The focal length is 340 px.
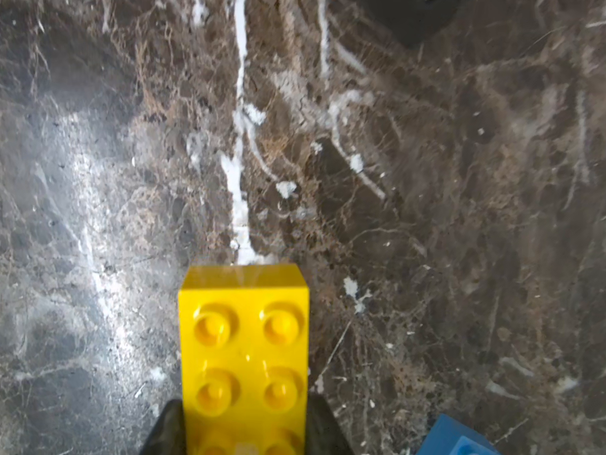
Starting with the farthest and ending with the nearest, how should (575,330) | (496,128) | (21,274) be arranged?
(575,330) → (496,128) → (21,274)

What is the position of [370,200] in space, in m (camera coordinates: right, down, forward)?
(0.034, -0.014, 0.194)

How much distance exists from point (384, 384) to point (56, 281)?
192 mm

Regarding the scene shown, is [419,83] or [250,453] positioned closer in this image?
[250,453]

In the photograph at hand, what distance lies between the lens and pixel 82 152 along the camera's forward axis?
156 mm

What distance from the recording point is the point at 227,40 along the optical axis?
6.52 inches

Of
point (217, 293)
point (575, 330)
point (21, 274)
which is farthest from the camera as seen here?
point (575, 330)

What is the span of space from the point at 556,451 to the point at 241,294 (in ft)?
0.857

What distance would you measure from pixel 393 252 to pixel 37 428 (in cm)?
21.8

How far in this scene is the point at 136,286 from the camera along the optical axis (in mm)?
170

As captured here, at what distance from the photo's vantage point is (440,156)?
0.656ft

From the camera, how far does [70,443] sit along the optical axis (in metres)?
0.173

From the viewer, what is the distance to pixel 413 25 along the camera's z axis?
10.0 centimetres

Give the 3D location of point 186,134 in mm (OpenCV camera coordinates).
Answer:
(-60, -44, 166)

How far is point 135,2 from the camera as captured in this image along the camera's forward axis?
0.502ft

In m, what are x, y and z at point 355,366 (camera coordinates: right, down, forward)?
(0.028, 0.074, 0.205)

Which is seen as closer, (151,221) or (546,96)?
(151,221)

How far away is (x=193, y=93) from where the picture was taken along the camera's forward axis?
16.5 centimetres

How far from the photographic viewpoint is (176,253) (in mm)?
173

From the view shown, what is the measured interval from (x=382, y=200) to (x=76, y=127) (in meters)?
0.164

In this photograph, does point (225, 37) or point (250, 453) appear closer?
point (250, 453)

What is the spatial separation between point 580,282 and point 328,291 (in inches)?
5.92

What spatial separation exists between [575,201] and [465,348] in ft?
0.325
